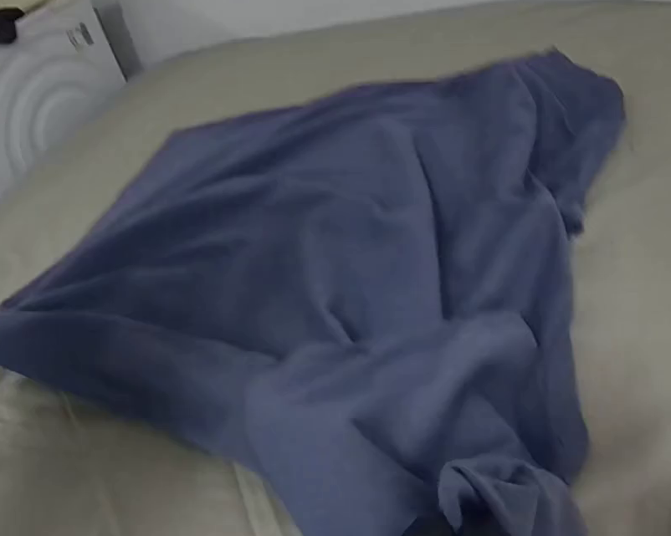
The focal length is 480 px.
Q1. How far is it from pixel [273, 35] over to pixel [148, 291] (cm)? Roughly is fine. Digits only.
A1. 100

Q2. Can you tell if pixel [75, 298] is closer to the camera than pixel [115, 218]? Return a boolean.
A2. true

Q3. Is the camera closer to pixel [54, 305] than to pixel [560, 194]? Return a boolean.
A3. false

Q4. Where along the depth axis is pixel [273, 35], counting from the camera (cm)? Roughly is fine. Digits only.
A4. 115

